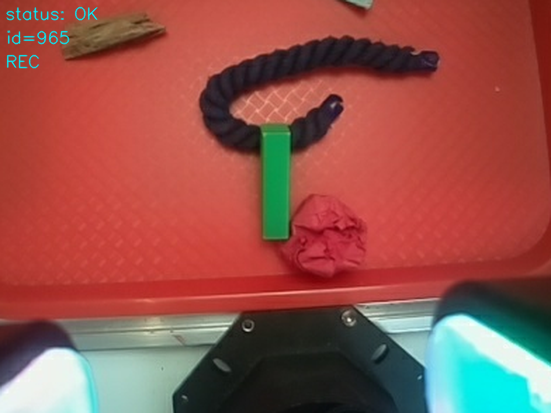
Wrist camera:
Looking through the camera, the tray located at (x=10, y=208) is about 28.2 centimeters away.
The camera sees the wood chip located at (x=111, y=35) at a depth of 27.8 centimeters.
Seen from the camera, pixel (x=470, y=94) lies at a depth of 29.4 centimeters.
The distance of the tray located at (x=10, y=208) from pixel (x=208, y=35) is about 16.5 centimeters.
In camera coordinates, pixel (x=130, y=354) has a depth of 28.7 centimeters.
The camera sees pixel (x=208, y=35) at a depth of 29.0 centimeters.
